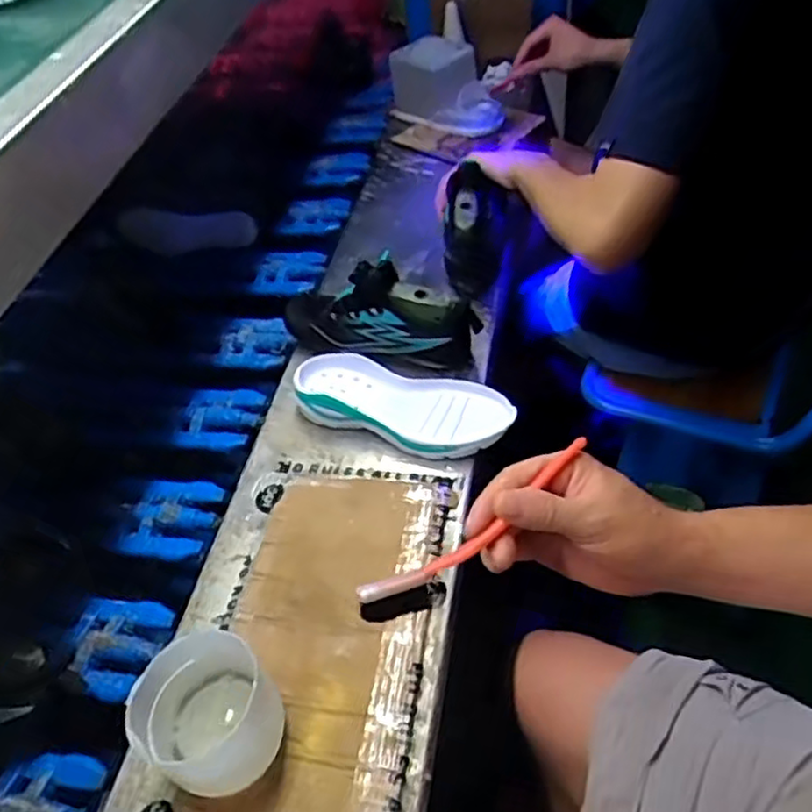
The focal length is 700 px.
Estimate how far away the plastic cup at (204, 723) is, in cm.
52.1
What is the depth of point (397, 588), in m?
0.398
